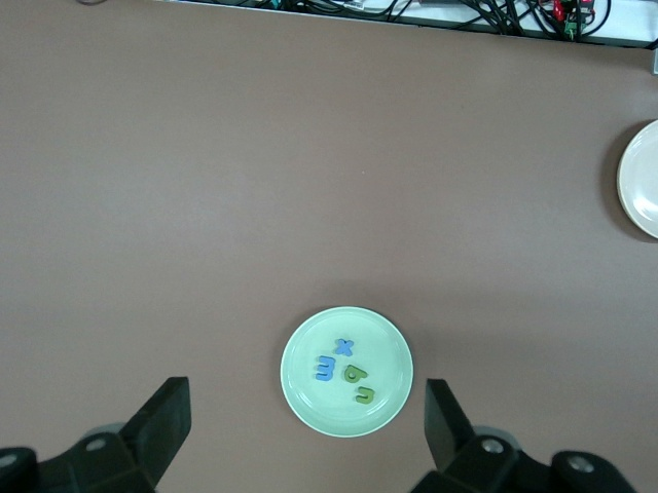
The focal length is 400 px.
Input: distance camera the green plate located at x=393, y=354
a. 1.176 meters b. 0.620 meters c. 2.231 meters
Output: b
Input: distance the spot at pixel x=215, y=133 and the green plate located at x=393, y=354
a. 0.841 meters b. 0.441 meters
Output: b
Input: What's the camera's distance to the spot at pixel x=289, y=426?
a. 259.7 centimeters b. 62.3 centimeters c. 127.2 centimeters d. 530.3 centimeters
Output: b
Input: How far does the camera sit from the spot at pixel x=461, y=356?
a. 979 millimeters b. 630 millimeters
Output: b
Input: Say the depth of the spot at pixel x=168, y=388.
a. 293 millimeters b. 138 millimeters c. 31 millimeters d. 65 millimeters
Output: b
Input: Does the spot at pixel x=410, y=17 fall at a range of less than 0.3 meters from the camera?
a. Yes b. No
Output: b
